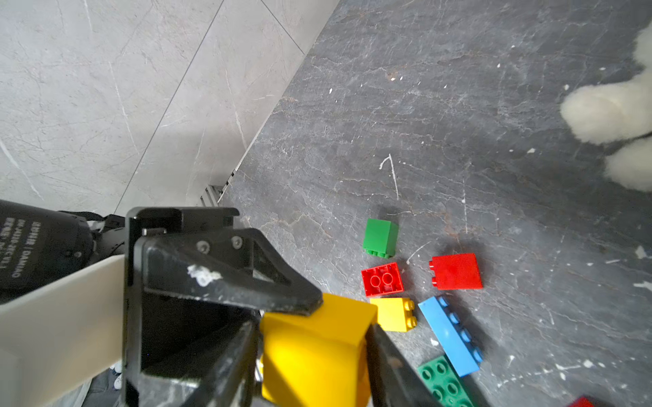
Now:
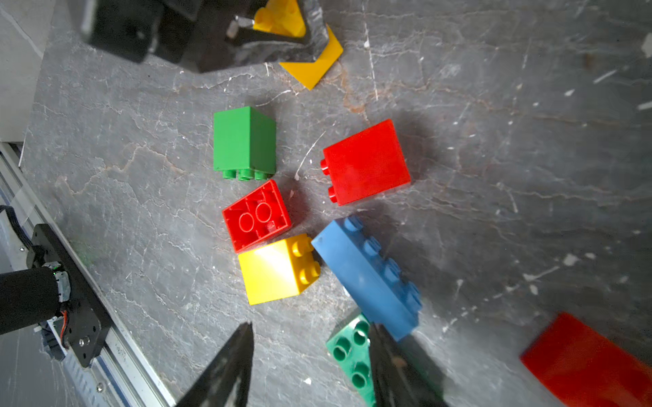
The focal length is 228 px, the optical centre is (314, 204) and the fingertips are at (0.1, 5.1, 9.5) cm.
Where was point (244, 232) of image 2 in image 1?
[373, 286]
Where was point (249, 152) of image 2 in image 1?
[386, 245]
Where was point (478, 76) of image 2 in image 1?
[533, 238]
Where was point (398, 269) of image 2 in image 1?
[469, 336]
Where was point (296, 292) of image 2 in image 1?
[404, 330]
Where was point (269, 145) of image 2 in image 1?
[394, 240]
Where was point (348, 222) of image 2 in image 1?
[442, 300]
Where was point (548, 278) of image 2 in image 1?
[573, 371]
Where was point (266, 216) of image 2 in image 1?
[388, 281]
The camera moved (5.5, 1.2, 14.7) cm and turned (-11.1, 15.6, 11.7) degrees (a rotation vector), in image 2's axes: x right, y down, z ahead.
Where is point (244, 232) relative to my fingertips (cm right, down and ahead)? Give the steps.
Same point in image 1: (373, 286)
Lens distortion: small
Without the rotation = (373, 286) rotated by (11.1, -15.6, -11.7) degrees = (318, 230)
Disparity in x = 318 - 244 = 74 px
Pixels from centre = 318 - 314 = 4 px
Depth = (focal length · move right - pixels from centre · move ahead) / disparity = (228 · 5.5 - 4 · 14.7) / 74 = (1254 - 58.8) / 74 = 1195.2 / 74 = 16.2 cm
Right of the camera = (x - centre x) · depth / focal length = (244 - 314) · 16.2 / 228 = -5.0 cm
Down from the camera = (y - centre y) · depth / focal length = (232 - 204) · 16.2 / 228 = 2.0 cm
Offset = (right, down, depth) - fingertips = (-5.0, 2.0, 16.2) - (0.1, 5.1, 9.5) = (-5.1, -3.1, 6.7) cm
Would the fingertips close on that exact spot? no
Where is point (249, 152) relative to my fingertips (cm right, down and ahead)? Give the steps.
Same point in image 1: (386, 245)
Lens distortion: small
Without the rotation = (386, 245) rotated by (11.1, -15.6, -11.7) degrees = (323, 191)
Disparity in x = 323 - 249 = 74 px
Pixels from centre = 323 - 314 = 9 px
Depth = (focal length · move right - pixels from centre · move ahead) / disparity = (228 · 5.5 - 9 · 14.7) / 74 = (1254 - 132.3) / 74 = 1121.7 / 74 = 15.2 cm
Right of the camera ≈ -4.3 cm
Down from the camera ≈ -3.2 cm
Offset = (right, down, depth) - fingertips = (-4.3, -3.2, 15.2) - (0.1, 5.1, 9.5) = (-4.4, -8.3, 5.7) cm
Would the fingertips close on that exact spot? no
